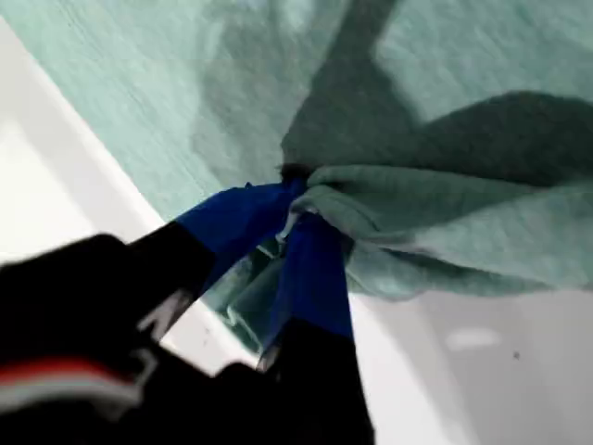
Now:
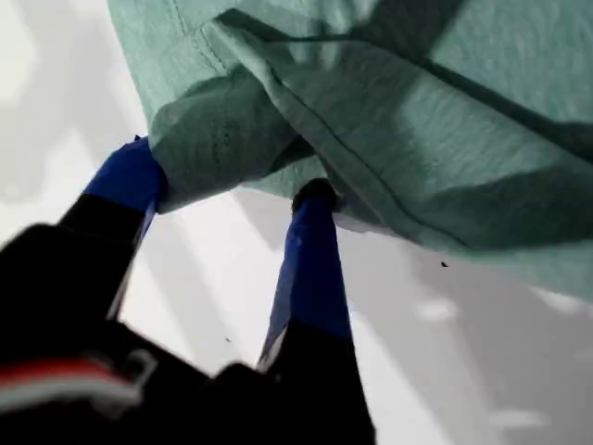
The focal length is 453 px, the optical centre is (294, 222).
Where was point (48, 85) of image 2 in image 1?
out of view
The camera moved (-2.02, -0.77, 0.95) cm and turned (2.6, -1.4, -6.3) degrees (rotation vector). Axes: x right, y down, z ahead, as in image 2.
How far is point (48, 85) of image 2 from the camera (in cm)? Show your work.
Match in image 1: out of view, so can't triangulate
Estimated depth ≈ 20.9 cm
